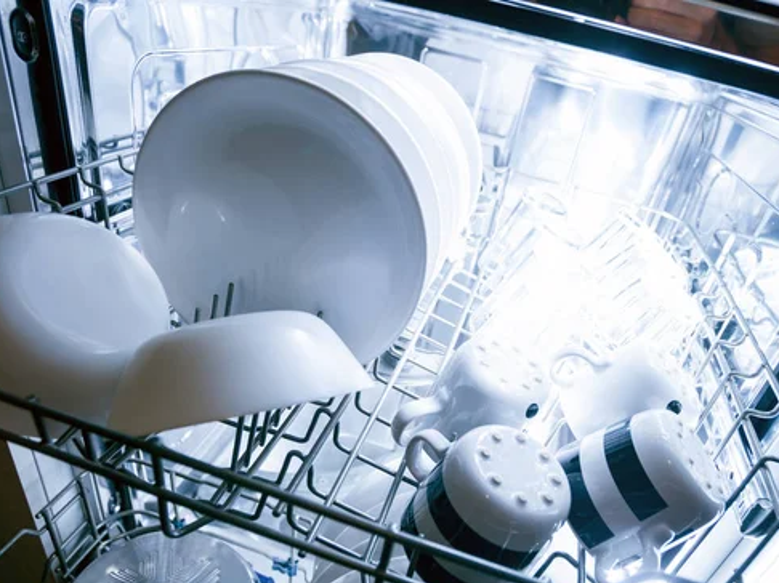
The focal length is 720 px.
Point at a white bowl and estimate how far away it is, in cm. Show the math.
Position in the image: (282, 205)
Opposite edges: (148, 132), (423, 279)
Span in the image = sqrt((423 - 148)^2 + (279 - 132)^2) = 312 px
Physical span ≈ 22.0 cm
Distance from the camera = focal length * physical span / span in the image = 720 * 22.0 / 312 = 50.8 cm
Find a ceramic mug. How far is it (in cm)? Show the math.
Position in the image: (640, 487)
Opposite edges: (574, 532), (702, 446)
Span in the image = sqrt((702 - 574)^2 + (532 - 446)^2) = 154 px
Physical span ≈ 8.7 cm
Distance from the camera = focal length * physical span / span in the image = 720 * 8.7 / 154 = 40.7 cm
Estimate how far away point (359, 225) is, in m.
0.498
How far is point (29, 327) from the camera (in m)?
0.370
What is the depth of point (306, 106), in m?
0.473
